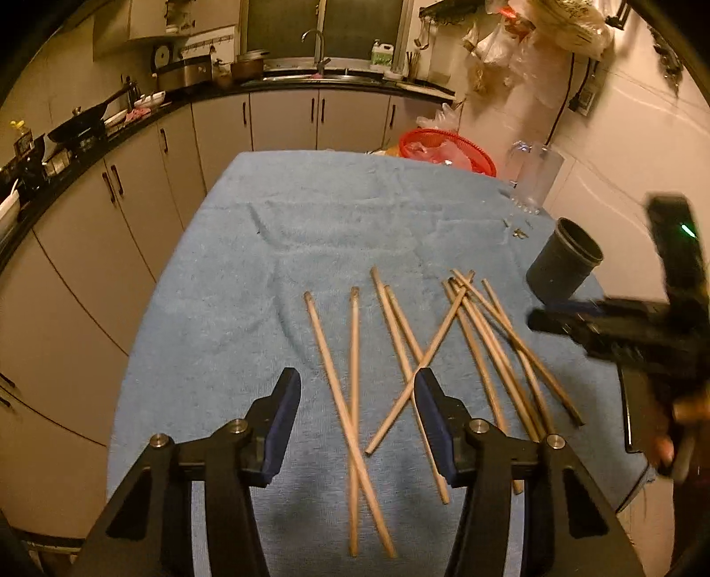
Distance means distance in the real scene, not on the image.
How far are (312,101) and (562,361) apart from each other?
57.87 inches

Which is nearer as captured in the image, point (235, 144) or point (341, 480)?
point (341, 480)

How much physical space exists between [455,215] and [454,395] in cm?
29.9

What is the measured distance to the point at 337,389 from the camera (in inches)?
8.16

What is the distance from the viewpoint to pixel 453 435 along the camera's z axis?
0.227ft

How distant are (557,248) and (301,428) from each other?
13.38 inches

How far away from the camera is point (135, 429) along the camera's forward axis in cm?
15.5

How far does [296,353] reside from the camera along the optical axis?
225 mm

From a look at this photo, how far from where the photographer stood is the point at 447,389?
8.66 inches

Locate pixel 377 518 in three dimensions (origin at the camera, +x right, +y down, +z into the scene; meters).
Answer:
(0.016, 0.147, 0.145)

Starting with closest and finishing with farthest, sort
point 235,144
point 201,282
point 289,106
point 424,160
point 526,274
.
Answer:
point 201,282
point 526,274
point 424,160
point 289,106
point 235,144

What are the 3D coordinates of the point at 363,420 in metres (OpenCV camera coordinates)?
(0.007, 0.089, 0.197)

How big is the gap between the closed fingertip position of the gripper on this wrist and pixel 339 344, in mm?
106

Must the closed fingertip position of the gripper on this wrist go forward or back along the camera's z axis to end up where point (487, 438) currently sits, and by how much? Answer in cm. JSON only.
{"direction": "back", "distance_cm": 6.6}

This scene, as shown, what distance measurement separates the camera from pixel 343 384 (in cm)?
21.4

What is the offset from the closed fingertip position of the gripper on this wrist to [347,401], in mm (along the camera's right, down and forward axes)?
(-6, 41, 75)

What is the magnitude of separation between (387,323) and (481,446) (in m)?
0.20

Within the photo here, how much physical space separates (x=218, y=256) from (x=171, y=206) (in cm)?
119.6

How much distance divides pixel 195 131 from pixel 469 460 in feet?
5.72

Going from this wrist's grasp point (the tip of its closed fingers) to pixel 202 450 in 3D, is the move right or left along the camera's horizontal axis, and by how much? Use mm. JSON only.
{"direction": "left", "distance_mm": 46}

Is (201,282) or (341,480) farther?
(201,282)

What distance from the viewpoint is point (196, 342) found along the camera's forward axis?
0.22 m

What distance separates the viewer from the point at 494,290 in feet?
1.00

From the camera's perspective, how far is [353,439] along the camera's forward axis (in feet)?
0.59

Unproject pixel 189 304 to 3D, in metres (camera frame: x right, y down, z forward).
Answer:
(-0.167, -0.001, 0.240)

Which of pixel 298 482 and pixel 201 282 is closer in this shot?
pixel 298 482

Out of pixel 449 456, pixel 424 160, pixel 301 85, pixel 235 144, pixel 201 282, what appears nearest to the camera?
pixel 449 456
